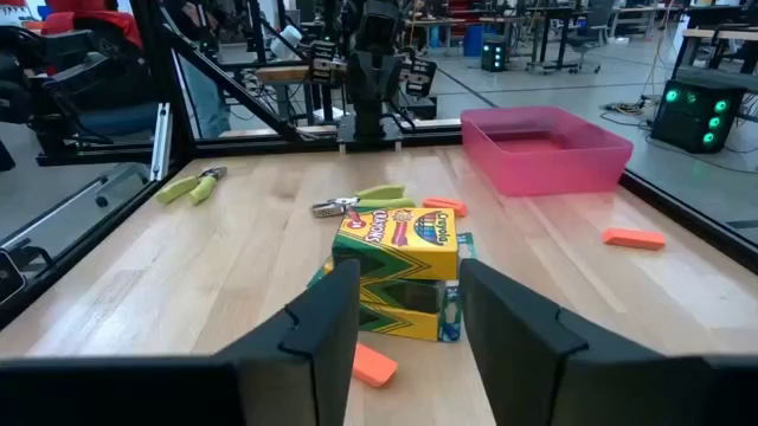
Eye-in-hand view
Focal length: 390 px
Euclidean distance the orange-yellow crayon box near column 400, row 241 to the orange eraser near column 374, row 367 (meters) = 0.09
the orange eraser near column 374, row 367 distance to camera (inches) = 11
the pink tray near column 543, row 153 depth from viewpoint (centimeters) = 50
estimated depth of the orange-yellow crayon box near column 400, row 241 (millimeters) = 286
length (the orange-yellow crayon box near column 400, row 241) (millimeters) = 92
